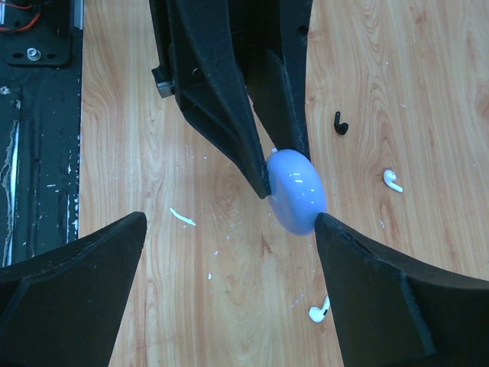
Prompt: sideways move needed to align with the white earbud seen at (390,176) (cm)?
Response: Approximately 19cm right.

